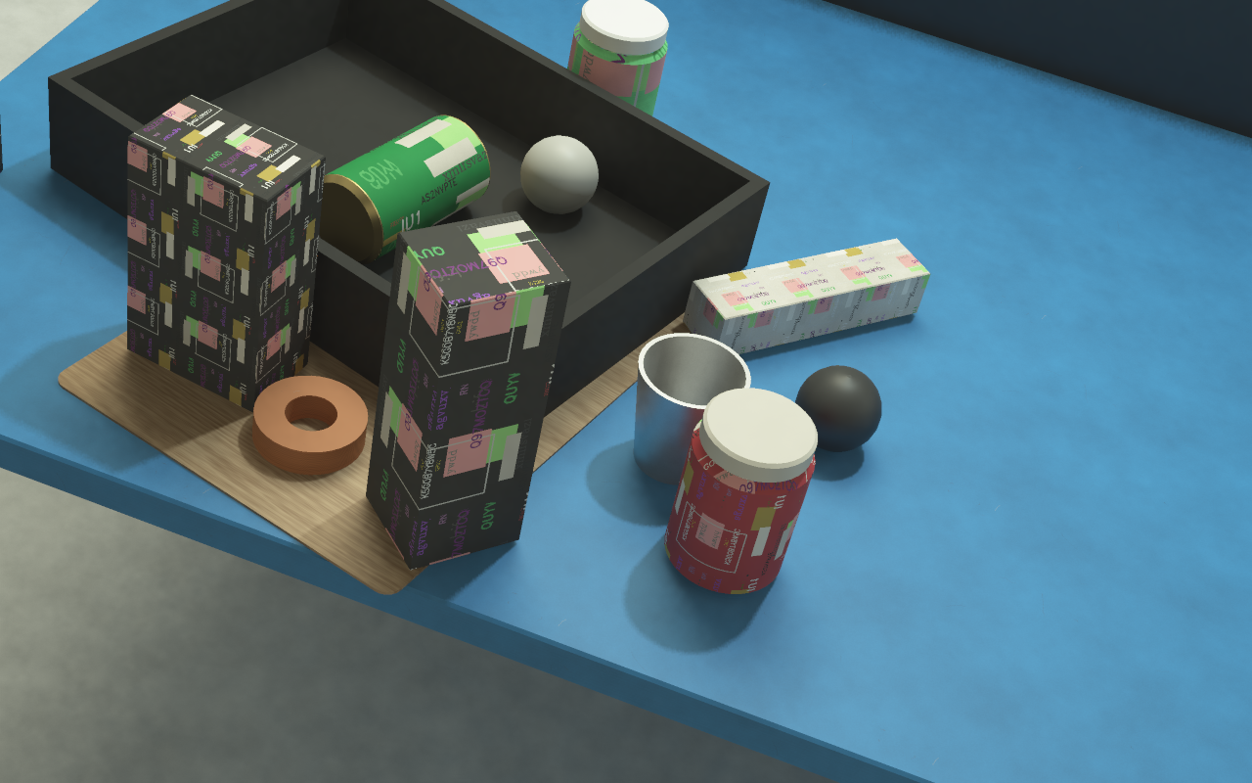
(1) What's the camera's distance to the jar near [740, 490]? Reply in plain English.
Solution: From where the picture was taken, the jar near [740, 490] is about 1.0 m away.
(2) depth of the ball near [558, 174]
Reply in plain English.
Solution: The photo places the ball near [558, 174] at a depth of 1.3 m.
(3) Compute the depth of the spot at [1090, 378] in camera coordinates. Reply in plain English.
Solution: The spot at [1090, 378] is at a depth of 1.3 m.
